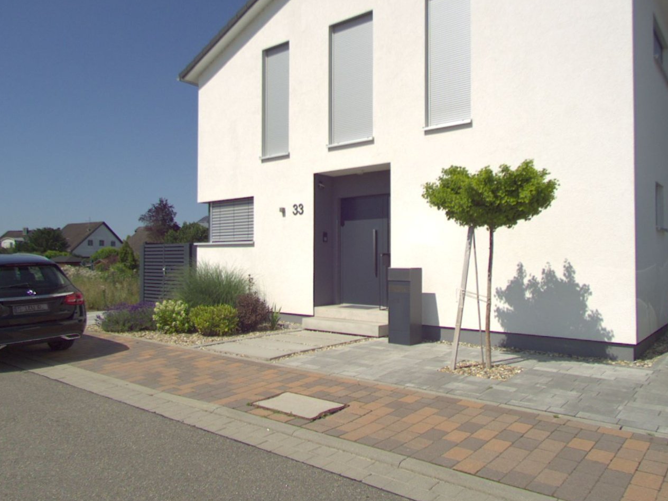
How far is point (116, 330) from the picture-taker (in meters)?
9.41

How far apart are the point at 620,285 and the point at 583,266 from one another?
495 mm

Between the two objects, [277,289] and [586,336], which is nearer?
[586,336]

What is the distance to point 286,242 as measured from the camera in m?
10.5

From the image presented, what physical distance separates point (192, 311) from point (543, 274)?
19.5 ft

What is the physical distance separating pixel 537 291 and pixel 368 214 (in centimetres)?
366

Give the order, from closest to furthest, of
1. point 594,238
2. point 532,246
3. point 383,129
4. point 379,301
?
point 594,238
point 532,246
point 383,129
point 379,301

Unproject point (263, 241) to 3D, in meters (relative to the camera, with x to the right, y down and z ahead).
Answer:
(-1.47, -0.18, 10.90)

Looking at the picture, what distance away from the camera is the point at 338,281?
1051 centimetres

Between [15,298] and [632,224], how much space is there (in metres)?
7.91

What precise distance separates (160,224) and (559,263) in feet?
182

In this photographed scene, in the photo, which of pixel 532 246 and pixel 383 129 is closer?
pixel 532 246

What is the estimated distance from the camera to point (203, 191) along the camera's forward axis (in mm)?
12226

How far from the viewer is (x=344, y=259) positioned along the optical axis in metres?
10.4

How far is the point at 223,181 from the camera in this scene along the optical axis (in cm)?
1174

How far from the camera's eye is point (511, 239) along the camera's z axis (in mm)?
7758

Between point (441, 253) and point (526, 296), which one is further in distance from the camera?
point (441, 253)

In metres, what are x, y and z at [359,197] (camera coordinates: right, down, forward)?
(0.49, -1.00, 10.30)

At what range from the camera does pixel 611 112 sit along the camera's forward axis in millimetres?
6945

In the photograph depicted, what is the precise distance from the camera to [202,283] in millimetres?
10284

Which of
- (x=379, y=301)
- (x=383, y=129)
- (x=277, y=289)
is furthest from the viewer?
(x=277, y=289)

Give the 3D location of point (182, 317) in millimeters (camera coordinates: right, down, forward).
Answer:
(-2744, 1181, 9475)

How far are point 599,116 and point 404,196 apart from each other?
3053 mm
